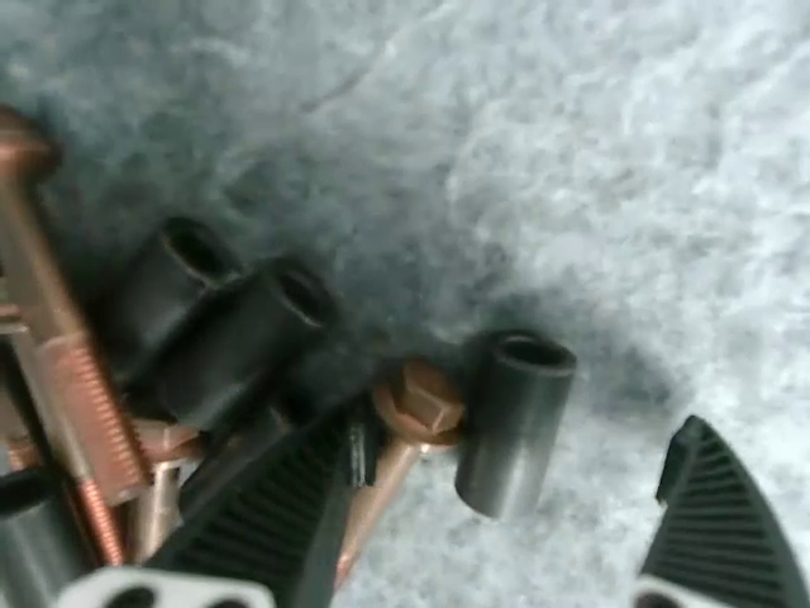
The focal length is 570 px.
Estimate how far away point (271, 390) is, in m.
0.112
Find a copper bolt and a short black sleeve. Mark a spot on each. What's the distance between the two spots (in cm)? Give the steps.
Copper bolt: pixel (424, 403), depth ≈ 10.8 cm
Short black sleeve: pixel (513, 424), depth ≈ 10.5 cm
Difference across the image ≈ 1.7 cm
Depth difference = 10.8 - 10.5 = 0.3 cm
Distance = √(difference across the image² + depth difference²) = √(1.7² + 0.3²) = 1.7 cm
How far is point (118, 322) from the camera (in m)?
0.105
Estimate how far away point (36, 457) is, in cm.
12.2
